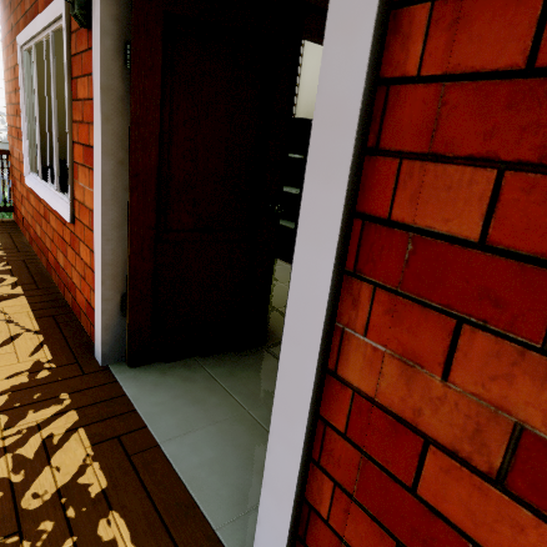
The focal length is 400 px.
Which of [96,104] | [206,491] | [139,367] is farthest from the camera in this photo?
[139,367]

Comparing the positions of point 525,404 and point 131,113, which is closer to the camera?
point 525,404

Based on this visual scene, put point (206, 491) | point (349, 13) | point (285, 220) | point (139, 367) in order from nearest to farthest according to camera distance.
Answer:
point (349, 13)
point (206, 491)
point (139, 367)
point (285, 220)

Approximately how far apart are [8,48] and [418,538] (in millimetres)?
5760

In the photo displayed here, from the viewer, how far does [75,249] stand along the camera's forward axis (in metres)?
2.74

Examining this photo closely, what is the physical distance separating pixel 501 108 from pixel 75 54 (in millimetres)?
2505

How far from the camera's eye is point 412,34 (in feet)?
2.27

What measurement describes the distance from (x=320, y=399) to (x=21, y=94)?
436cm

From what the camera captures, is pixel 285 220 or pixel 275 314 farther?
pixel 285 220

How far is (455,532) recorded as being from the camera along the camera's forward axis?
2.43 ft

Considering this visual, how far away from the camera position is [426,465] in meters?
0.77

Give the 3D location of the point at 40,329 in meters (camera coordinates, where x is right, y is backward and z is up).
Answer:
(-1.59, -2.67, -0.38)

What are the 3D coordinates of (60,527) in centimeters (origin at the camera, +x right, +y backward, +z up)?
(-75, -140, -89)

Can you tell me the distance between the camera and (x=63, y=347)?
8.15 feet

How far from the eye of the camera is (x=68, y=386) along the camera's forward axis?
214cm

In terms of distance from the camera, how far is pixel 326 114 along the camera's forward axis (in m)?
0.81

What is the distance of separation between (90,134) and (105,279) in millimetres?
831

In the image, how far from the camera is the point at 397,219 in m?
0.76

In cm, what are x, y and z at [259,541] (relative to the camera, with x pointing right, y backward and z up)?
(-4, -118, -77)

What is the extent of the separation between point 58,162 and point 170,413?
220 cm

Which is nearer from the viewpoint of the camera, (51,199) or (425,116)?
(425,116)

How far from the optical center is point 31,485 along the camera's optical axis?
1544 mm

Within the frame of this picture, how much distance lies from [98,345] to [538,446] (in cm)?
227
